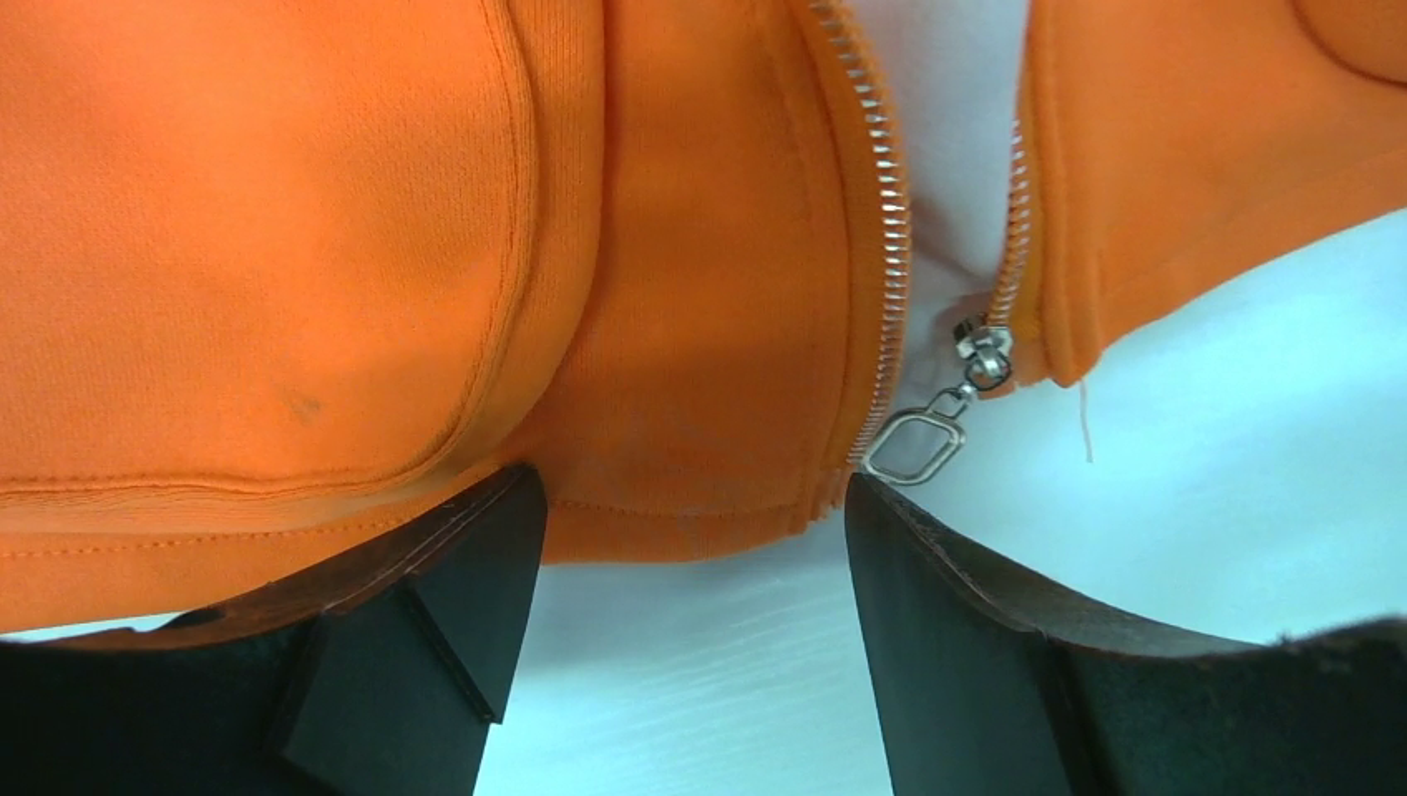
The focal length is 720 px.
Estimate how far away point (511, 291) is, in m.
0.12
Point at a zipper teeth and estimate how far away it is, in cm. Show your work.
Pixel: (1017, 199)
Endpoints: (1002, 325), (1026, 153)
Span in pixels = √((1026 - 1002)² + (325 - 153)²) = 174 px
Actual span ≈ 3.3 cm
Depth = focal length · actual span / span in pixels = 720 · 3.3 / 174 = 13.7 cm
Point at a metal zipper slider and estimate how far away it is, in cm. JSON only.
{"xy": [984, 340], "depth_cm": 14.2}
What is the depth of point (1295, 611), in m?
0.19
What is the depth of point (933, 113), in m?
0.12
